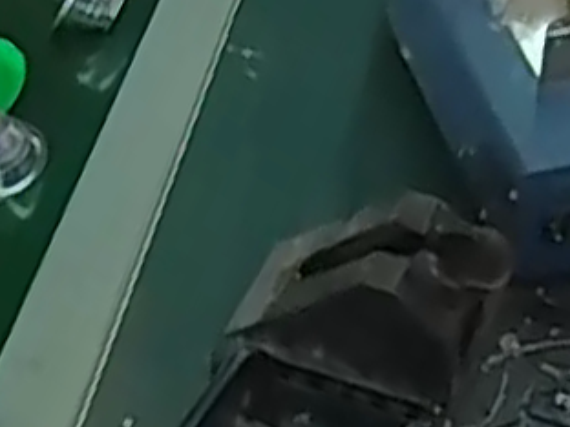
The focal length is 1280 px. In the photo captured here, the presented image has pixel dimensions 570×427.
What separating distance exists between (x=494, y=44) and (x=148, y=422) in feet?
0.629

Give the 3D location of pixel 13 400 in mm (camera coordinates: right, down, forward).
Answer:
(-100, 69, 478)

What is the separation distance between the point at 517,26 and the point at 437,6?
0.034 m

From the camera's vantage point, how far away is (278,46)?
1.966ft

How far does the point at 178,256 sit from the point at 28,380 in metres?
0.116

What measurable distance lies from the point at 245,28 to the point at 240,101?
0.034m

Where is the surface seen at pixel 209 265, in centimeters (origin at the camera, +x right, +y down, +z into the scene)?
(-3.4, 2.3, 57.8)

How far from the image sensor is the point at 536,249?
0.491m

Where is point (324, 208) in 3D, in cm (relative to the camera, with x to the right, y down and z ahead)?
(1.8, -0.2, 59.7)

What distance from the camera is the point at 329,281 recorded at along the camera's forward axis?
44.4 centimetres

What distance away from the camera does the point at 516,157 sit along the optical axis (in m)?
0.465

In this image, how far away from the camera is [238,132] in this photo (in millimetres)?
589

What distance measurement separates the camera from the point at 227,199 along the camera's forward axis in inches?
23.28

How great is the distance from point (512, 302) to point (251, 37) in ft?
0.609

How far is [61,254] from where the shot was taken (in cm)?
60.4

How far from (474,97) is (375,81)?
0.107 metres

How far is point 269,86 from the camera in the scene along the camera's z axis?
1.927 ft

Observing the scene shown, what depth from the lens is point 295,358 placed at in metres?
0.465
